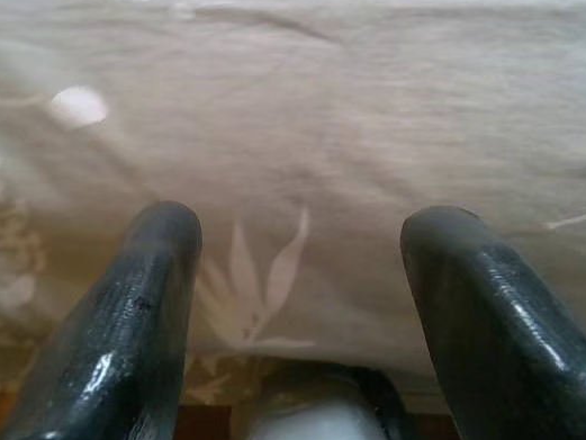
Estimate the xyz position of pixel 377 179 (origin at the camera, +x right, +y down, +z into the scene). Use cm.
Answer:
(3.2, -1.6, 17.6)

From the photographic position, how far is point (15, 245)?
16.8 cm

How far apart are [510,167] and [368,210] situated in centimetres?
6.1

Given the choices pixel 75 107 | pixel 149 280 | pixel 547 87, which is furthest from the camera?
pixel 547 87

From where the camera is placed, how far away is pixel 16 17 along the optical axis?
17.8cm

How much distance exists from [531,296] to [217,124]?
0.135 metres

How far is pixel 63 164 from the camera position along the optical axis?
0.545 ft

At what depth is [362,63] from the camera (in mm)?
189

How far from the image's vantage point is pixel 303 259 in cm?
17.5

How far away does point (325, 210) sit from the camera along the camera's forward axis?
17.4 centimetres

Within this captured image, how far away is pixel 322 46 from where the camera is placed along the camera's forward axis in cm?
19.0

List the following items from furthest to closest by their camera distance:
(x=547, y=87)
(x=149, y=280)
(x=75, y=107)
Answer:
(x=547, y=87) > (x=75, y=107) > (x=149, y=280)

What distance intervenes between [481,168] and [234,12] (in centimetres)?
12.2

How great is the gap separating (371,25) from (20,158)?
155mm

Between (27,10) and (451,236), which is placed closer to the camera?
(451,236)

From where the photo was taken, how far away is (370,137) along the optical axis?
18.0 centimetres

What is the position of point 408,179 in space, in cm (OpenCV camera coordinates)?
(4.5, -1.6, 17.8)

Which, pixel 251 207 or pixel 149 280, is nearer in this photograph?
pixel 149 280

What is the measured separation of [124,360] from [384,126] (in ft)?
0.487

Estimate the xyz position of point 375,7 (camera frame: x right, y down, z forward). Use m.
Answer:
(0.037, -0.095, 0.200)

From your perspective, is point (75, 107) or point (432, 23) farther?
point (432, 23)

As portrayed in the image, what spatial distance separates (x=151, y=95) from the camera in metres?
0.175
